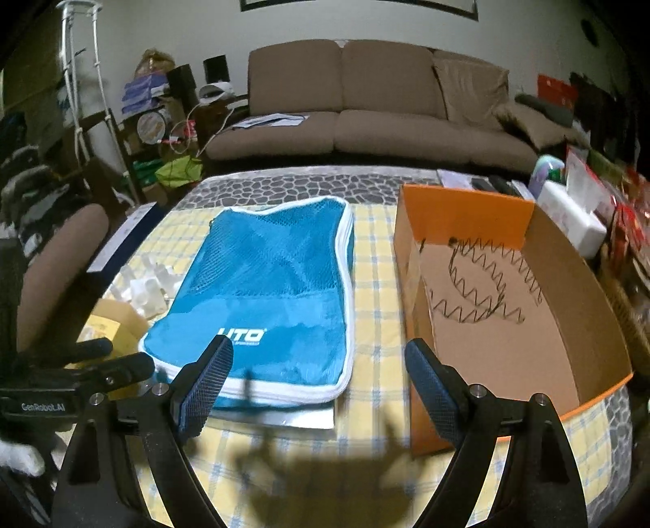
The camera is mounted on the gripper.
I need to know which is nearer the camera, the point at (426, 247) or the brown sofa at (374, 106).
(1) the point at (426, 247)
(2) the brown sofa at (374, 106)
1
The point at (332, 433) or the open orange cardboard box at (507, 308): which one is nearer the camera?
(1) the open orange cardboard box at (507, 308)
(2) the point at (332, 433)
2
Depth reading at the point at (228, 153)?
(1) 0.180 m
(2) 0.992 m
(3) 0.318 m
(4) 0.562 m
2
what is distance of the point at (184, 75) to the camera
(1) 1.793 m
(2) 1.114 m
2
Report the depth value at the point at (438, 115).
(1) 0.837 m
(2) 1.191 m
2
